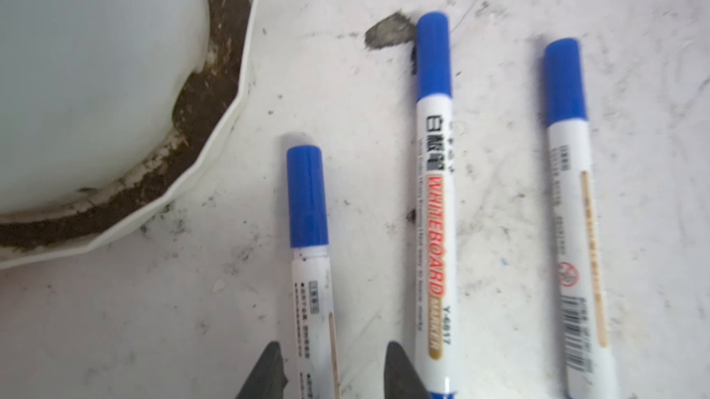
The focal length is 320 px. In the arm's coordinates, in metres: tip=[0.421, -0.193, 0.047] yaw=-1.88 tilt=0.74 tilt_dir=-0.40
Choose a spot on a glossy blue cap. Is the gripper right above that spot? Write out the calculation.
Glossy blue cap: pixel (435, 72)
Spot straight below the gripper: (335, 349)
Gap right in the picture: about 0.039 m
Gap up in the picture: about 0.094 m
Picture right, in the arm's axes = (cos(yaw), sin(yaw)) = (cos(-1.88), sin(-1.88)) = (-0.304, -0.953)
Picture up, in the arm's axes = (-sin(yaw), cos(yaw)) = (0.953, -0.304)
Move = gap right * picture right + gap up * picture up = 0.039 * (-0.304, -0.953) + 0.094 * (0.953, -0.304) = (0.078, -0.066) m
Goal = tip + move = (0.421, -0.193) + (0.078, -0.066) = (0.499, -0.259) m
Length of the move = sqrt(0.078^2 + (-0.066)^2) = 0.102 m
Lined up (within 0.02 m)? 0.102 >= 0.02, so no
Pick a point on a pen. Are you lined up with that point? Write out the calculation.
Pen: pixel (592, 386)
Spot straight below the gripper: (335, 349)
Gap right in the picture: about 0.089 m
Gap up in the picture: about -0.013 m
Picture right, in the arm's axes = (cos(yaw), sin(yaw)) = (cos(-1.88), sin(-1.88)) = (-0.304, -0.953)
Picture up, in the arm's axes = (-sin(yaw), cos(yaw)) = (0.953, -0.304)
Move = gap right * picture right + gap up * picture up = 0.089 * (-0.304, -0.953) + (-0.013) * (0.953, -0.304) = (-0.039, -0.081) m
Goal = tip + move = (0.421, -0.193) + (-0.039, -0.081) = (0.382, -0.274) m
Length of the move = sqrt((-0.039)^2 + (-0.081)^2) = 0.090 m
Lined up (within 0.02 m)? 0.090 >= 0.02, so no
